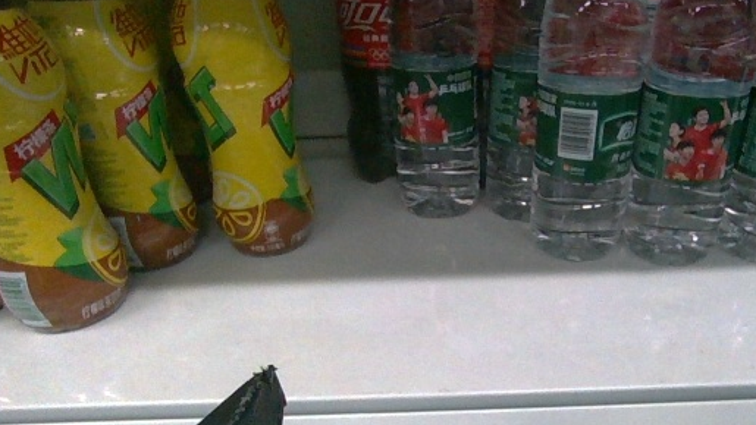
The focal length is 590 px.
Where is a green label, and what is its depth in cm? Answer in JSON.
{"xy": [587, 131], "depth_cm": 35.1}
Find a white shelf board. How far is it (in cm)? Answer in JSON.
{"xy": [427, 340], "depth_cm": 33.1}
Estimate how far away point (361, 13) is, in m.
0.436
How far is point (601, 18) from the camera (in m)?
0.327
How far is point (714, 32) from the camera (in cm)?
32.0
